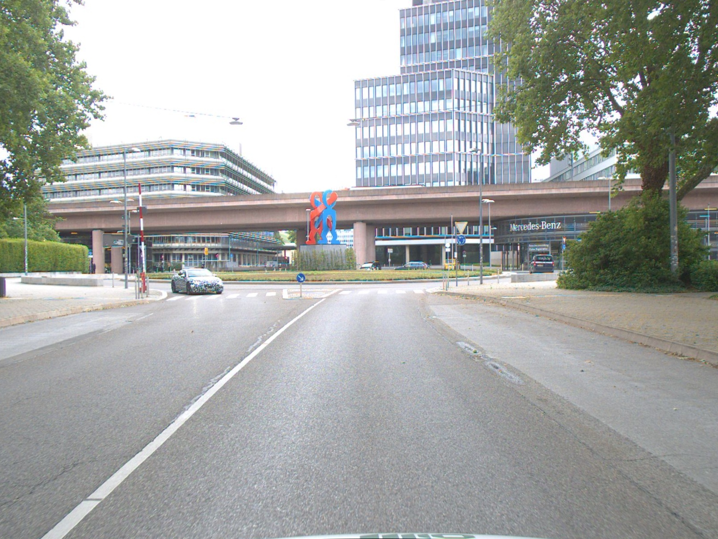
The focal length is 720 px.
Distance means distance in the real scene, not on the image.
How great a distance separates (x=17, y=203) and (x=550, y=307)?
2631 centimetres

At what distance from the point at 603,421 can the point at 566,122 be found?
28.1 metres

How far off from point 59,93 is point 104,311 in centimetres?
831

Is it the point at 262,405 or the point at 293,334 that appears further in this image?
the point at 293,334

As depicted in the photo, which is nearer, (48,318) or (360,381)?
(360,381)

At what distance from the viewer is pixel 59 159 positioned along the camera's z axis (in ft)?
120

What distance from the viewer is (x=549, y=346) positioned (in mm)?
13592

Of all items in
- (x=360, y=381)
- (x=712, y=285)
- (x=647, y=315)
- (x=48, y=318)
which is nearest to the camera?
(x=360, y=381)

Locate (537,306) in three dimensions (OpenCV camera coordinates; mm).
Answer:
(5474, 1085, 22099)

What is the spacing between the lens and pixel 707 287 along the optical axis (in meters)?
29.6

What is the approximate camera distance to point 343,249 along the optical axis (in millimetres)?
69428

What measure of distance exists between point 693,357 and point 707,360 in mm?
398

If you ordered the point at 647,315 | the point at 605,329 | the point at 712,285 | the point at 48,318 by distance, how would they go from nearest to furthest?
the point at 605,329 → the point at 647,315 → the point at 48,318 → the point at 712,285

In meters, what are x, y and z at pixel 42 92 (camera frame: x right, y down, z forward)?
(-11.19, -5.96, 25.98)

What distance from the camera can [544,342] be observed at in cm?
1411

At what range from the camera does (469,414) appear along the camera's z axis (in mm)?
7572

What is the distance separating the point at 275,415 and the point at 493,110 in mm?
30245

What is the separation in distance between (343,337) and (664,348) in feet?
21.2

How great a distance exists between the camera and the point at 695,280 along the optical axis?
3072 cm

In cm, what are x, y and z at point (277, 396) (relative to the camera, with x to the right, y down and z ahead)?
(-95, 142, 855)

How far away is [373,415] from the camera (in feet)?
24.9

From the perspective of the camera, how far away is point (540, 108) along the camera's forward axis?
35.2 metres

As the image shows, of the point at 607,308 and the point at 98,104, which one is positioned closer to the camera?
the point at 607,308
